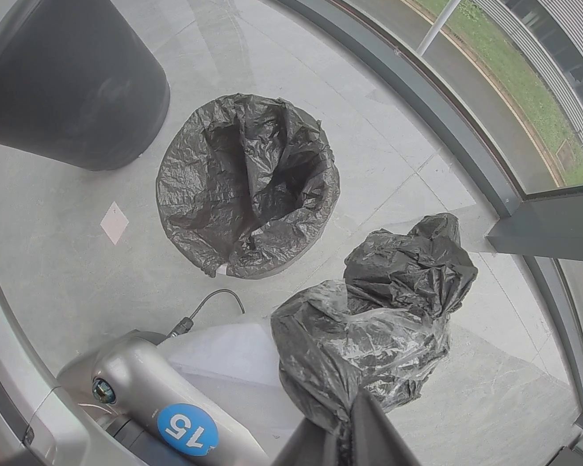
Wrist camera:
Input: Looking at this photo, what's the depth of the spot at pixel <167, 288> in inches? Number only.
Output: 20.4
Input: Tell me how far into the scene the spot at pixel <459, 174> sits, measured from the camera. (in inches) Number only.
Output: 19.5
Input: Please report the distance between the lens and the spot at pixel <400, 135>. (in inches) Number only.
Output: 20.1
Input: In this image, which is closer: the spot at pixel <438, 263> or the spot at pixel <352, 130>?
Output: spot at pixel <438, 263>
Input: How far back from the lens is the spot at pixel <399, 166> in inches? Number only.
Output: 20.0
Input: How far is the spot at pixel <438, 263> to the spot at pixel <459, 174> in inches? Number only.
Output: 22.7
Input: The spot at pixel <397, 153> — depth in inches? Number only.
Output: 20.0
